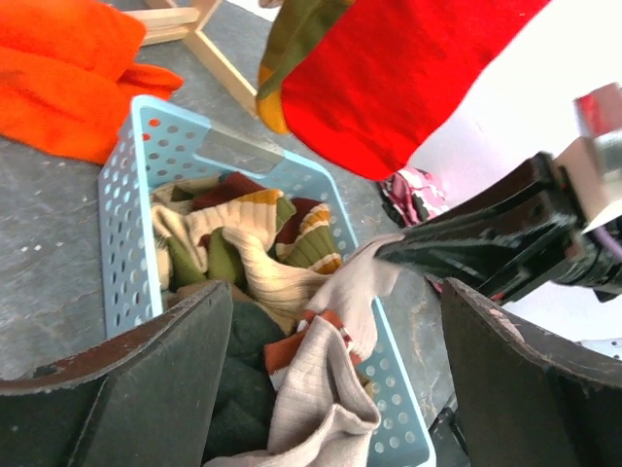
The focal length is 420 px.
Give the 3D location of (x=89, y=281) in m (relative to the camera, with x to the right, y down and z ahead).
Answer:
(-0.150, 0.033, 0.296)

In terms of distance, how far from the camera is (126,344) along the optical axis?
9.1cm

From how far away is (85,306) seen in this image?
28.5cm

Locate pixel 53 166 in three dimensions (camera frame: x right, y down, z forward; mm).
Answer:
(-191, -50, 325)

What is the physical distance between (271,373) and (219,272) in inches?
3.24

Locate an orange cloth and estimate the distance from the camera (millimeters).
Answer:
[28,68], 296 millimeters

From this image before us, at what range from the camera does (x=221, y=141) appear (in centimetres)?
35.9

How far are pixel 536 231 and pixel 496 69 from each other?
65.0cm

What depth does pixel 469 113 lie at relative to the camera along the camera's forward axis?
2.684 ft

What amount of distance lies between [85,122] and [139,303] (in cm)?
17.8

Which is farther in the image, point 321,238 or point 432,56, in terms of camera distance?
point 321,238

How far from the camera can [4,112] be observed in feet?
0.989

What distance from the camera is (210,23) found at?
0.618 metres

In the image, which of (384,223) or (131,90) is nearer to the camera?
(131,90)

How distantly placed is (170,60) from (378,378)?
0.419m

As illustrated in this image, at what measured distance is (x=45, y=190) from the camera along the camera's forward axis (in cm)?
31.0

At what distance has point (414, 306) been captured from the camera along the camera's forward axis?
593mm

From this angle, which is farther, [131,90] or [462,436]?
[462,436]
